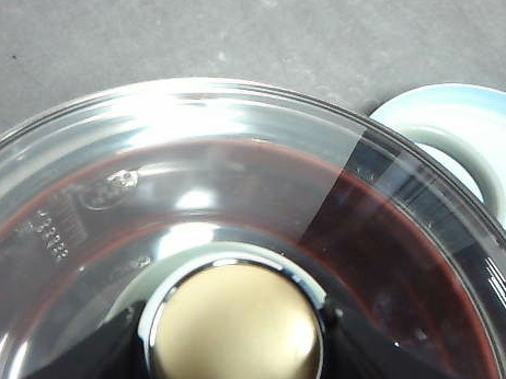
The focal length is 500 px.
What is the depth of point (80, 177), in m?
0.203
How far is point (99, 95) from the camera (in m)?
0.199
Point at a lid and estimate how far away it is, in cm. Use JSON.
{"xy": [134, 181], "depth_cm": 21.4}
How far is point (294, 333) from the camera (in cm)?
10.6
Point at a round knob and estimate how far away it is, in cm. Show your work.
Pixel: (237, 351)
Edges: (153, 349), (320, 349)
Span in the image = 320 - 153 = 167 px
Actual span ≈ 3.6 cm
Distance from the camera = focal length * actual span / span in the image = 500 * 3.6 / 167 = 10.8 cm
